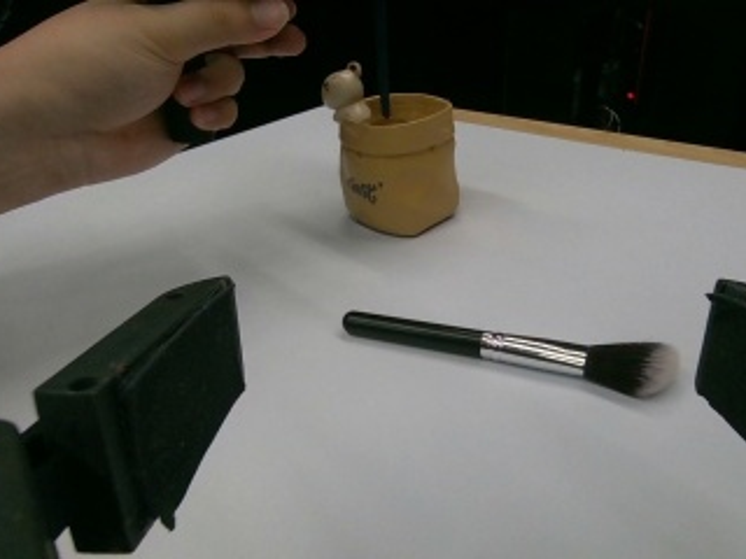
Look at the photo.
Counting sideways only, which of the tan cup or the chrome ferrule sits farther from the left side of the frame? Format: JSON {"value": "the chrome ferrule"}
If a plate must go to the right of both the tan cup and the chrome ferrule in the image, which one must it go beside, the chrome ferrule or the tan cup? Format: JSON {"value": "the chrome ferrule"}
